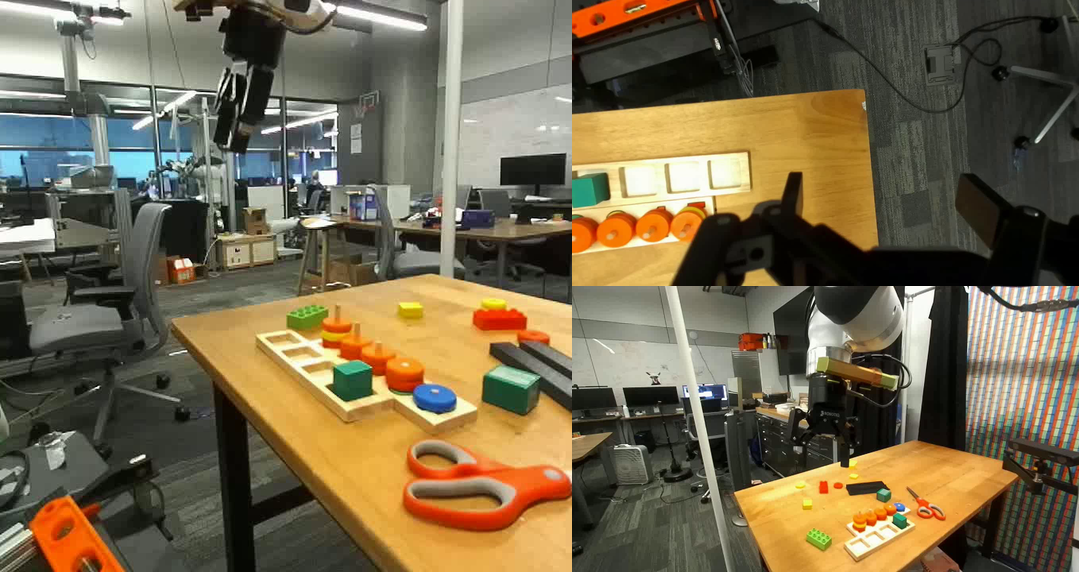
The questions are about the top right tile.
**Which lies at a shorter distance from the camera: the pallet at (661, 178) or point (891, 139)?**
the pallet at (661, 178)

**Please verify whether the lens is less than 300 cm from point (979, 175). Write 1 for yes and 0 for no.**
1

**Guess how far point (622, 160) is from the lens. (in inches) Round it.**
14 in

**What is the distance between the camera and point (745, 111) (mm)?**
390 mm

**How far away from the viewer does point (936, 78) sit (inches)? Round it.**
56 in

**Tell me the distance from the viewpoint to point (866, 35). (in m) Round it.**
1.33 m

